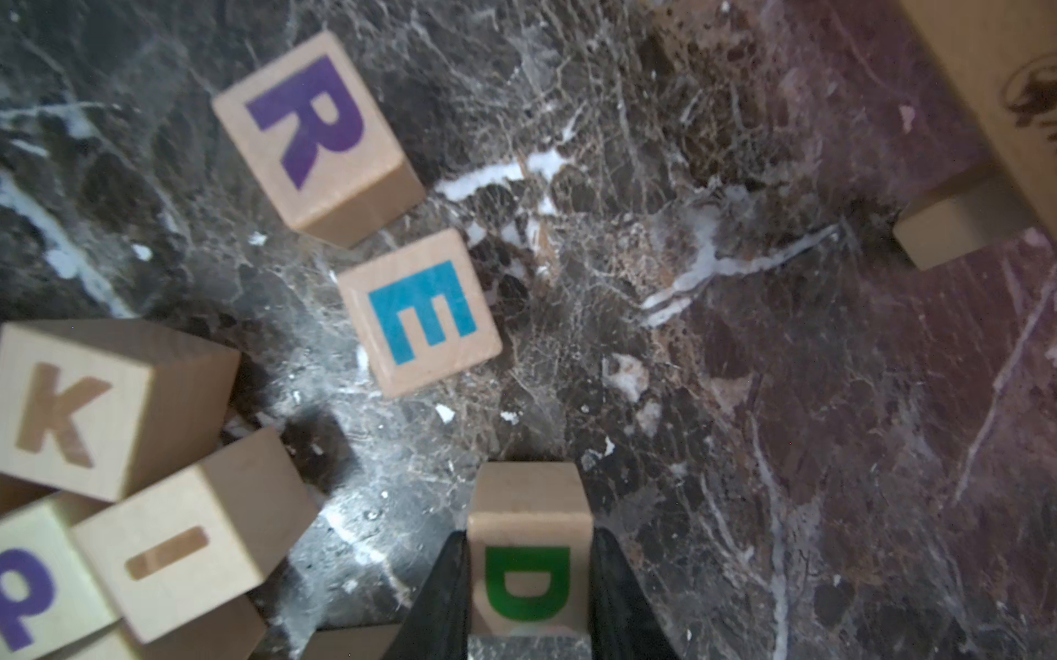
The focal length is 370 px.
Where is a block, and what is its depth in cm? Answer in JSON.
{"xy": [303, 120], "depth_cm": 7.8}
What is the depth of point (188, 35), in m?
0.100
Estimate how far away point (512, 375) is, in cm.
11.7
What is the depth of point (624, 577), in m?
0.075
